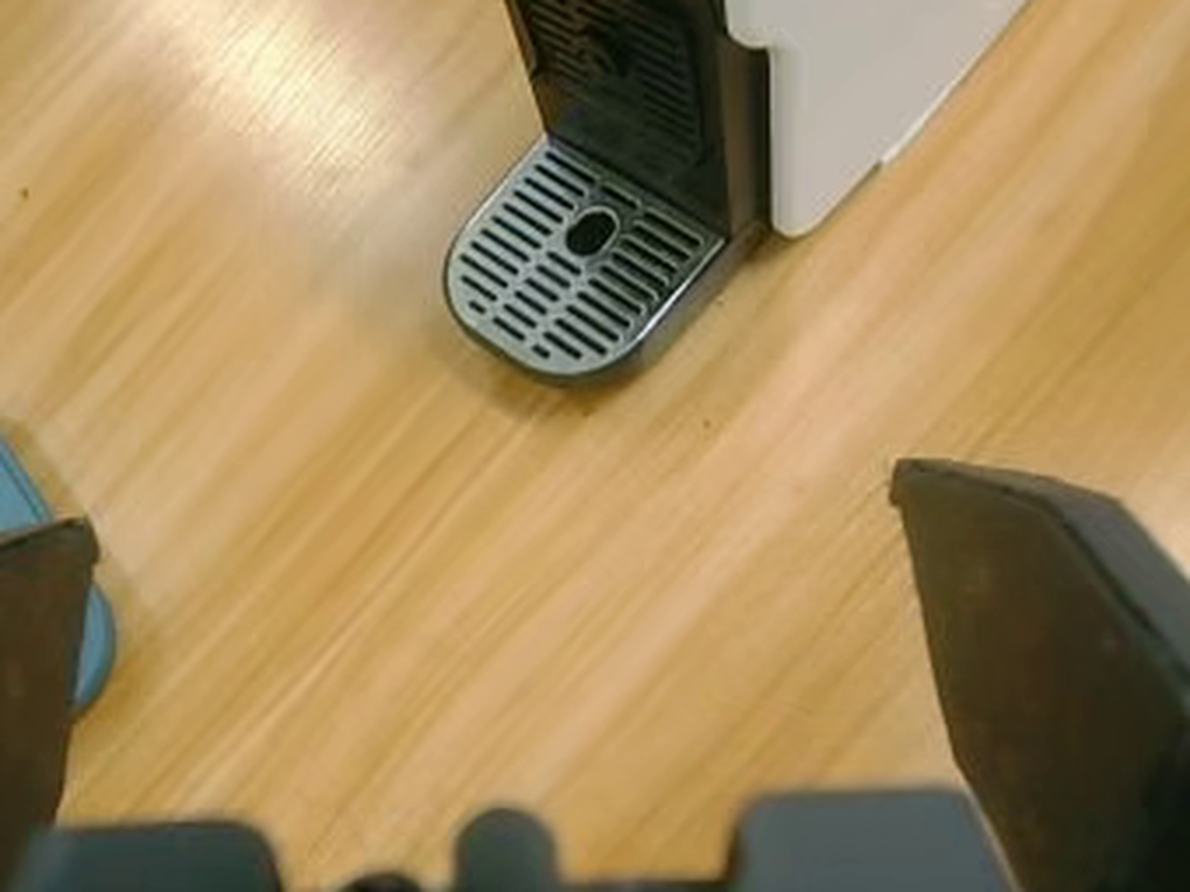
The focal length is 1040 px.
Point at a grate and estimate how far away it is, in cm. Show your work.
Pixel: (565, 274)
Endpoints: (521, 362), (631, 183)
Size in the image = sqrt((631 - 521)^2 + (362 - 183)^2) = 210 px
Actual size: about 7.3 cm
Distance = focal length * actual size / size in the image = 1040 * 7.3 / 210 = 36.2 cm
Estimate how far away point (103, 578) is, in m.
0.40
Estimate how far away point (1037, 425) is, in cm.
32.8
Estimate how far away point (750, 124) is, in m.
0.30
